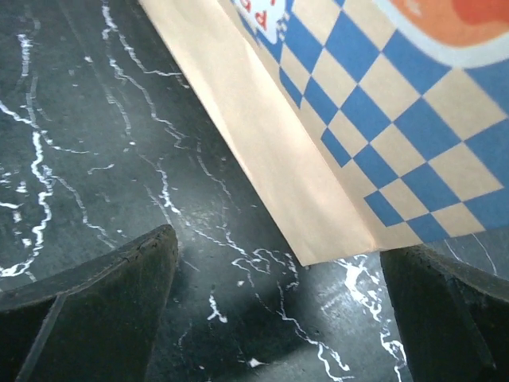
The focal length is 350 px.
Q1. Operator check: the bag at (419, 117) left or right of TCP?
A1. right

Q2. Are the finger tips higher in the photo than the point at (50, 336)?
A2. yes

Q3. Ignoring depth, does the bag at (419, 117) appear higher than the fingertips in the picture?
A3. yes

